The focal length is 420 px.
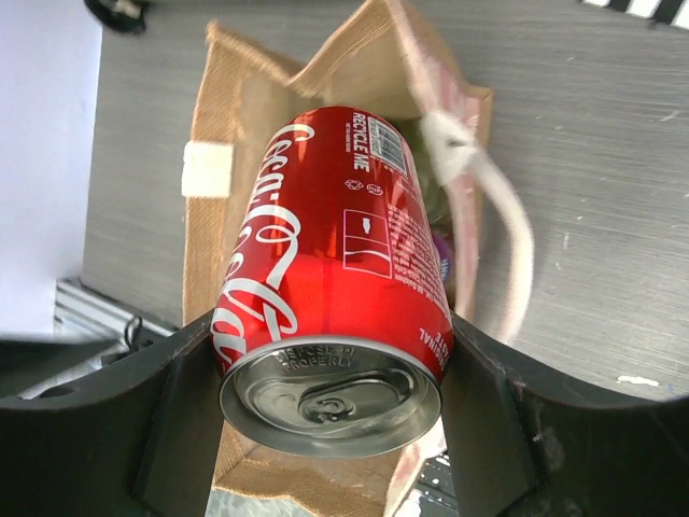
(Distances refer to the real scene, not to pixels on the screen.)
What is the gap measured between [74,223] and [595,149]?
2.589ft

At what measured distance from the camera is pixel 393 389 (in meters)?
0.100

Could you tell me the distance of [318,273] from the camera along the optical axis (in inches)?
3.80

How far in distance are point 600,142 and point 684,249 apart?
122 mm

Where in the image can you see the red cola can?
[334,237]

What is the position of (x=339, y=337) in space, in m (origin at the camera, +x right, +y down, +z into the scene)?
(0.000, 0.016, 0.089)

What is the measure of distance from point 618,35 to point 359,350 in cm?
45.0

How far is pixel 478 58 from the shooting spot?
0.436 m

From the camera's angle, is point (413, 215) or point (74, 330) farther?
point (74, 330)

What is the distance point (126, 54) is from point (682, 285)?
774 millimetres

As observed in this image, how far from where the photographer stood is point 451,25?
443 mm

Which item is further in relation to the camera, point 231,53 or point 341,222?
point 231,53

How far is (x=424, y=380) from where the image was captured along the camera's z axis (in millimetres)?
98

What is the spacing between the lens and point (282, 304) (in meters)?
0.095

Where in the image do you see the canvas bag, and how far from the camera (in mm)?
(231, 129), 304 mm

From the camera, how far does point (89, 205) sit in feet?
2.362

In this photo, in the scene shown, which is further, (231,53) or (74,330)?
(74,330)

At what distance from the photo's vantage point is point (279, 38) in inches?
20.91

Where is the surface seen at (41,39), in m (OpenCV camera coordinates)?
(-0.440, -0.331, 0.619)
